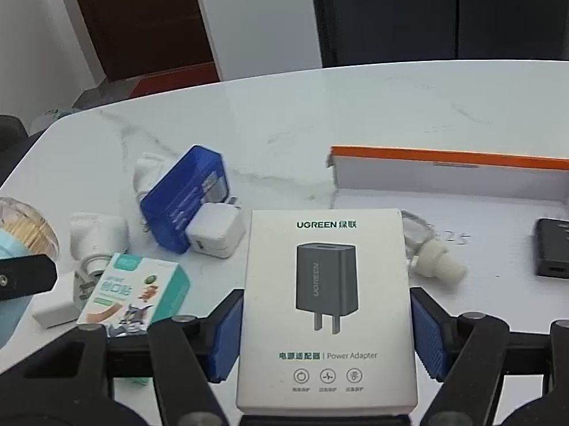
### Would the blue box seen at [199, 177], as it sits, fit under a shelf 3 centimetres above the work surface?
No

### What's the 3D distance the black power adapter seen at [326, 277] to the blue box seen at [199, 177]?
26.7 centimetres

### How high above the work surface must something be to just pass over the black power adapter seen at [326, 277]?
17.5 centimetres

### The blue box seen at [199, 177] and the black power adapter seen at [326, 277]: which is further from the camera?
The blue box

